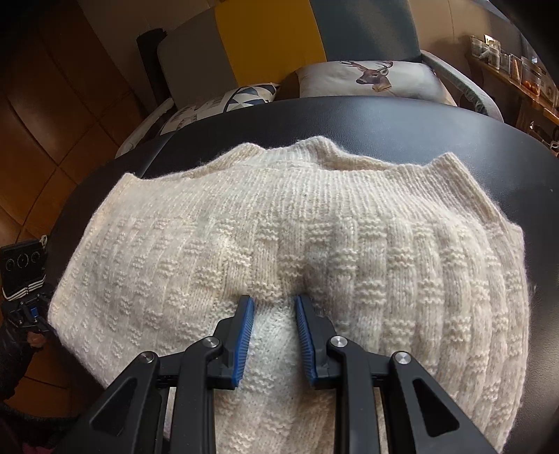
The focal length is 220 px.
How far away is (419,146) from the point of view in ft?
0.629

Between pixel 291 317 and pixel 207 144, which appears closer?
pixel 291 317

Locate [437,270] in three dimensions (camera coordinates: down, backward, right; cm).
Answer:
(1.6, -9.5, 9.1)

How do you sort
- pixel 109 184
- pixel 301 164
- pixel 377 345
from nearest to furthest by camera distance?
pixel 377 345 → pixel 301 164 → pixel 109 184

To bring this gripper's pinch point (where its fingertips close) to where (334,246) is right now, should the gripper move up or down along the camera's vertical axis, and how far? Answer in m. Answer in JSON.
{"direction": "up", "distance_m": 0.034}

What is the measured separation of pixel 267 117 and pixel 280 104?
50 mm

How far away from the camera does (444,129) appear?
194mm

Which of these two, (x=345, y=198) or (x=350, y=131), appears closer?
(x=345, y=198)

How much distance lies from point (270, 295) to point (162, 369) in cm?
7.5

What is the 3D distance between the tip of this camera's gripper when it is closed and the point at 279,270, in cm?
1.9

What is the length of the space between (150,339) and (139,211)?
0.452ft

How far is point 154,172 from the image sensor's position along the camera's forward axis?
1.112ft

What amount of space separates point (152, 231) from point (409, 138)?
0.300 metres

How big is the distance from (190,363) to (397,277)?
0.108 metres

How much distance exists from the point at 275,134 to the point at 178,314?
0.832 ft

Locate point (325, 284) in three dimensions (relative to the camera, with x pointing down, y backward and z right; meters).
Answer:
(0.024, -0.118, 0.028)

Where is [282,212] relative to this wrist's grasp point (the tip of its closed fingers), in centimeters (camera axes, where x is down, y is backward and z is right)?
(-5.8, -2.0, 0.4)

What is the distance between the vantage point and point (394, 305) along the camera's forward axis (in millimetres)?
97

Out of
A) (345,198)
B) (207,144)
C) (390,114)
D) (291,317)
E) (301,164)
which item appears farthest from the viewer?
(207,144)

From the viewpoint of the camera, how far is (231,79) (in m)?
0.706

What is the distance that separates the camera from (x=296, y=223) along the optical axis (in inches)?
5.53

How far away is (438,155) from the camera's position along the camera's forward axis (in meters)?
0.179

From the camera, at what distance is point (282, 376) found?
0.317 feet

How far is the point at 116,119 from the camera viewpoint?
0.926 metres

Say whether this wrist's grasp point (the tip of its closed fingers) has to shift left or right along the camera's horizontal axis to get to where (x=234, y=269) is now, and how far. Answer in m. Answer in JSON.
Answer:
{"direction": "left", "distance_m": 0.027}

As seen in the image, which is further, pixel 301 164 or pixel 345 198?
pixel 301 164

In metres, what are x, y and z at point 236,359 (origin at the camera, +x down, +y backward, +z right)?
(0.046, -0.074, -0.015)
